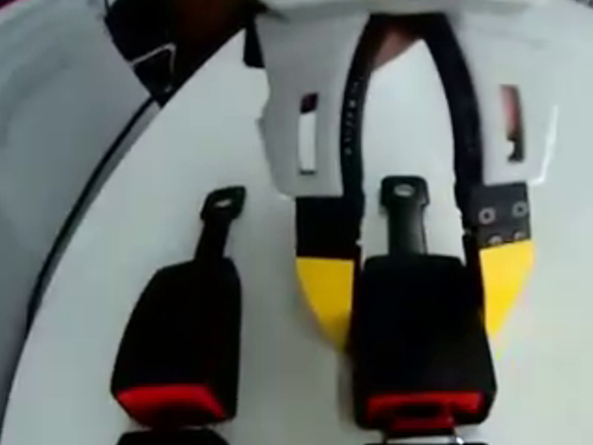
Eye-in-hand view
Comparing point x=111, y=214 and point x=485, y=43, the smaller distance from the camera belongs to point x=485, y=43.
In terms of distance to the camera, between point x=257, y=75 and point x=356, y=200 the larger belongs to point x=257, y=75.
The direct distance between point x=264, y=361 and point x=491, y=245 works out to 10.7 centimetres.
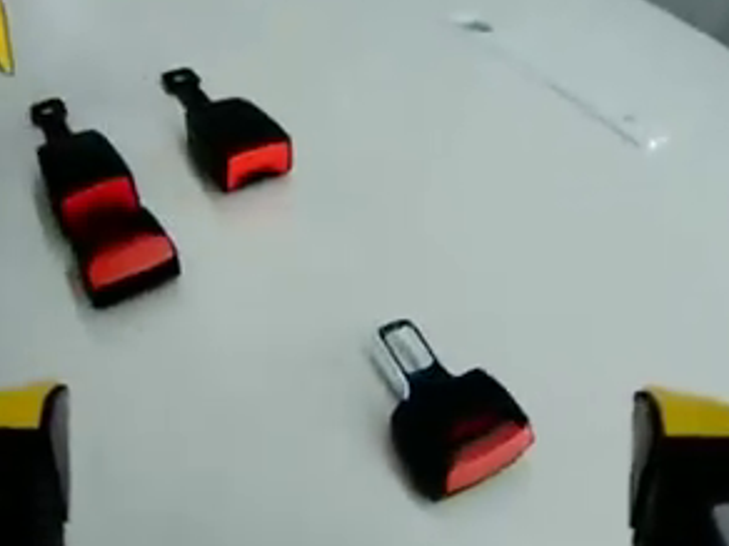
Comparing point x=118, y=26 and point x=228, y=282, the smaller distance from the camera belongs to point x=228, y=282.
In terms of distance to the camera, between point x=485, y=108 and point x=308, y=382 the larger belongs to point x=485, y=108.
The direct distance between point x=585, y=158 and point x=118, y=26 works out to 46.3 centimetres.
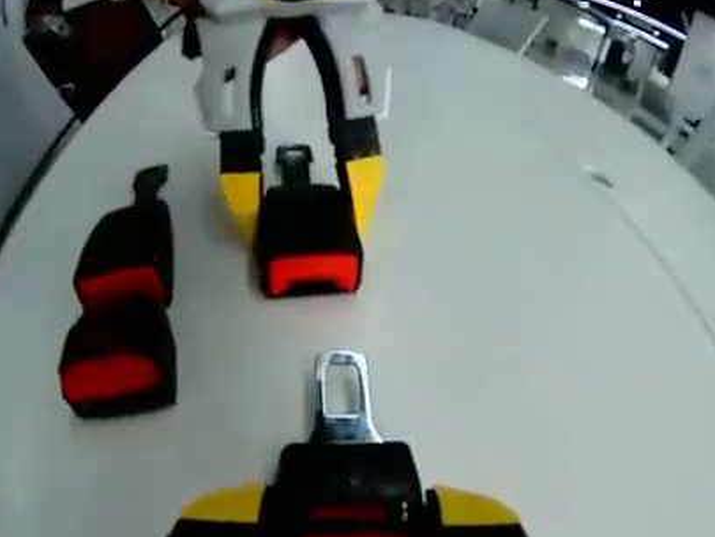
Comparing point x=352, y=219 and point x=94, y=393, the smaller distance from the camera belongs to point x=94, y=393.
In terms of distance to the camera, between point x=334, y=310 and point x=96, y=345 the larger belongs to point x=334, y=310.
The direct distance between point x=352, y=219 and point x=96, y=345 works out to 13.8 centimetres.
